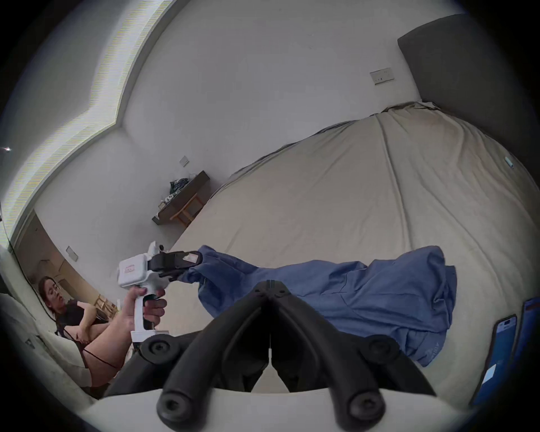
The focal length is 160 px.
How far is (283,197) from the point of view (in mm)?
663

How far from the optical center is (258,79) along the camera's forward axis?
0.94 m

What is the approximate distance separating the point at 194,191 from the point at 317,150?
1.39m

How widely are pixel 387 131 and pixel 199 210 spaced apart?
197.2 centimetres

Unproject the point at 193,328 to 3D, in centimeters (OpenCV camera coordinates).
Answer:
(-23.2, 34.1, 37.3)

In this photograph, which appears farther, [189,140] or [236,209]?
[189,140]

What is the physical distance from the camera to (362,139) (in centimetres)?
65.0

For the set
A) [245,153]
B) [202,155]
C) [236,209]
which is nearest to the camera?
[236,209]

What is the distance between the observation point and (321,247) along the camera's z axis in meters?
0.37

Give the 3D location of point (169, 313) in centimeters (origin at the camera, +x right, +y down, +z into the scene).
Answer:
(-40.6, 39.4, 48.6)

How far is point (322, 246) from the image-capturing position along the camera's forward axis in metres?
0.37

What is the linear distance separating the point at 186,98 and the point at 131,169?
1.48m

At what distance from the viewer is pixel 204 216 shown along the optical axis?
116.3 centimetres

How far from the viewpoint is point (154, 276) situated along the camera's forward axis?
0.26 metres

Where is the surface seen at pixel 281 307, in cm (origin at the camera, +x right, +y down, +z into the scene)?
(0.6, 4.8, 7.5)

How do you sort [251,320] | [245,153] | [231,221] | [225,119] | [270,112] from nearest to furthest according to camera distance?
[251,320] < [231,221] < [270,112] < [225,119] < [245,153]

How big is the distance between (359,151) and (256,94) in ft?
3.18

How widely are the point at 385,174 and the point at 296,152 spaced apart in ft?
2.42

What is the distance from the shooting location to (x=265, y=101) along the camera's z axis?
106.6 cm

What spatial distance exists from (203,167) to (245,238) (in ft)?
5.04

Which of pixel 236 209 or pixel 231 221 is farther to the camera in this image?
pixel 236 209

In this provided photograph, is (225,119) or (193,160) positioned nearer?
(225,119)

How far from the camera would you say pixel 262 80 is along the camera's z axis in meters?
0.94
